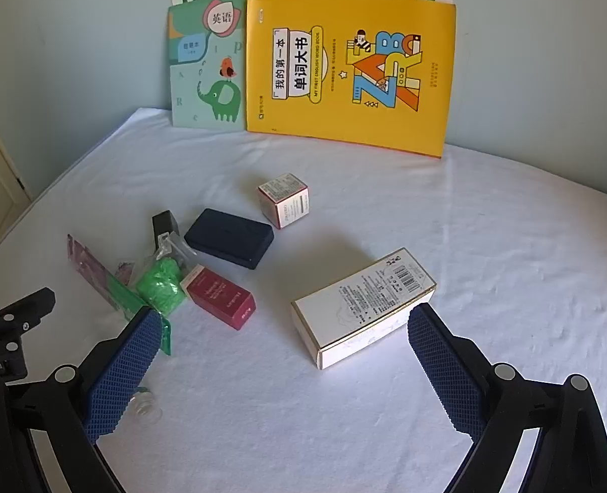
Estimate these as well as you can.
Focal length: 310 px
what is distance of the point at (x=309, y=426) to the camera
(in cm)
~21.4 cm
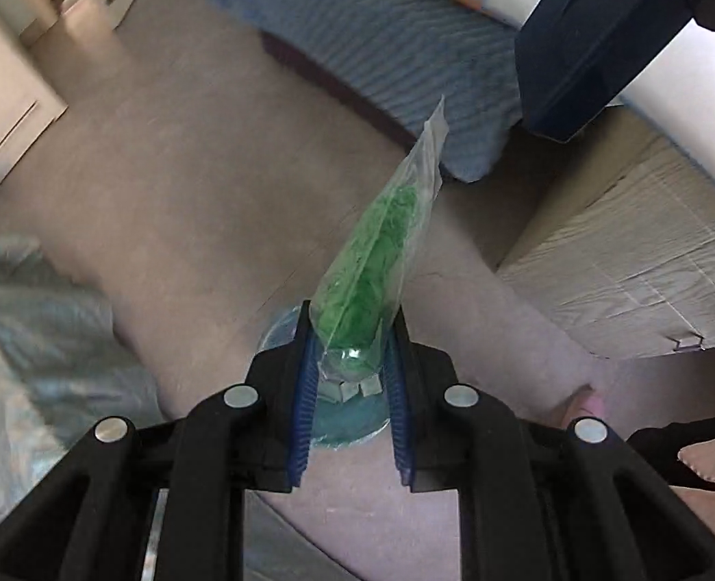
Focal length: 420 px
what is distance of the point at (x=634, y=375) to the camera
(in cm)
~88.1 cm
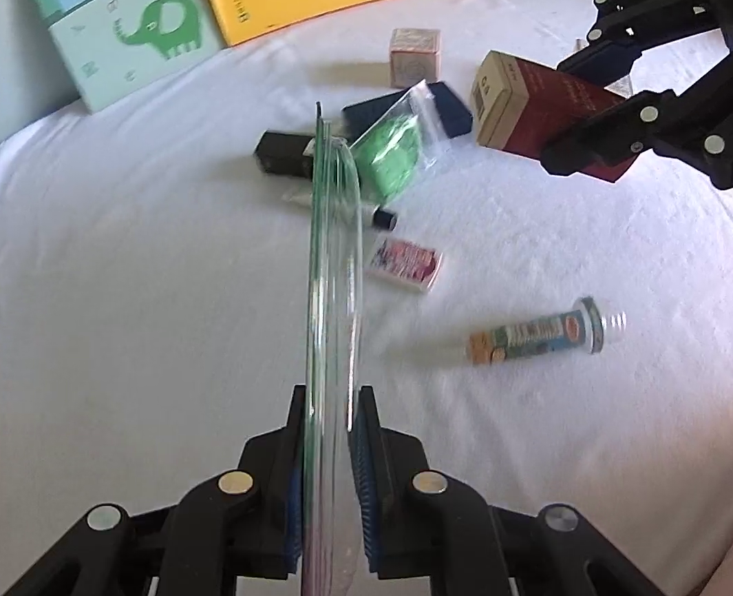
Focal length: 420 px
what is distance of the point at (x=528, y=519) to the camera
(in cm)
~7.2 cm
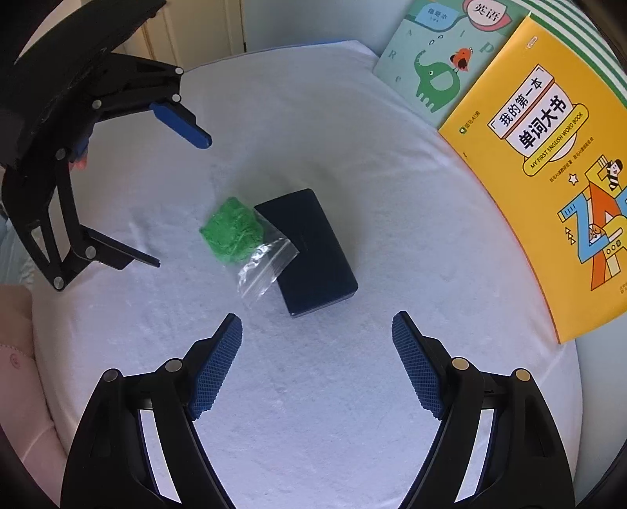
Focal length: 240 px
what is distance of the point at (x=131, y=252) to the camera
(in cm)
~11.2 cm
